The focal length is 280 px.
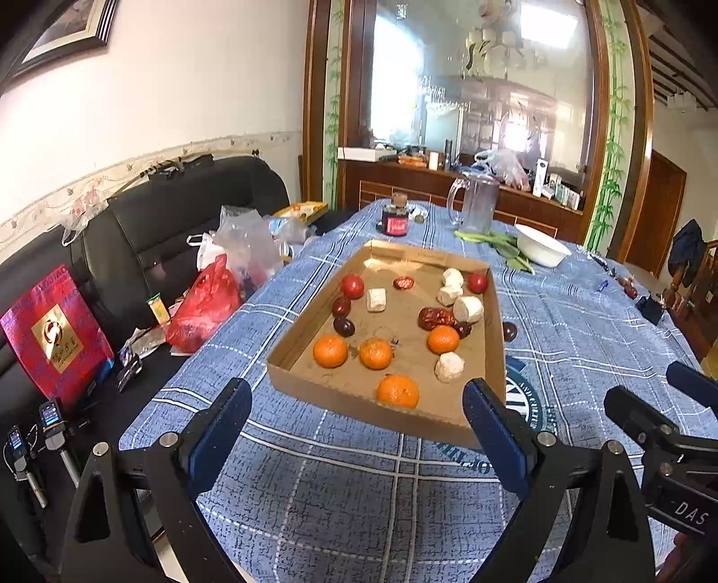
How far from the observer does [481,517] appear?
14.1 cm

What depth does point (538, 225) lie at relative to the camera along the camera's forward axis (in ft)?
3.191

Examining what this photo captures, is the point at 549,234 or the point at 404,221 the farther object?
the point at 549,234

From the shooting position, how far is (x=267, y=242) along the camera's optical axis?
33.33 inches

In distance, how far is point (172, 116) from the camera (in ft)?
2.740

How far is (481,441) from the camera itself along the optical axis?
8.4 centimetres

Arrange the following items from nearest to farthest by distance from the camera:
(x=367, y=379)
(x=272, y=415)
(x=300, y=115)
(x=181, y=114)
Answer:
(x=272, y=415)
(x=367, y=379)
(x=181, y=114)
(x=300, y=115)

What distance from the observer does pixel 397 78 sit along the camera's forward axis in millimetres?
1148

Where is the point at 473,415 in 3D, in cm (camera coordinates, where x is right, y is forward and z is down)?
(4.5, 9.4, 4.4)

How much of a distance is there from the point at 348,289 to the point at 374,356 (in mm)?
128

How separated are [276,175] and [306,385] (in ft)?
4.501

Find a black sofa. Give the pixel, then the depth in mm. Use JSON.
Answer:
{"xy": [148, 233], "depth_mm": 766}

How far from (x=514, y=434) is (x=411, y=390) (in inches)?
6.13

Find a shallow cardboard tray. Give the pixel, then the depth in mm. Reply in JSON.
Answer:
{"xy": [354, 395], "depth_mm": 201}

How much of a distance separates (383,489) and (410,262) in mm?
355

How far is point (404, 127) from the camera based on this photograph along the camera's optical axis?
1273mm

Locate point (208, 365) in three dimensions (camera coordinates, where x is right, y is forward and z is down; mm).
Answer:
(-147, 238, 63)

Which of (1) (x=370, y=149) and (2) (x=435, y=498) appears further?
(1) (x=370, y=149)

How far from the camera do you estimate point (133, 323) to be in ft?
2.302
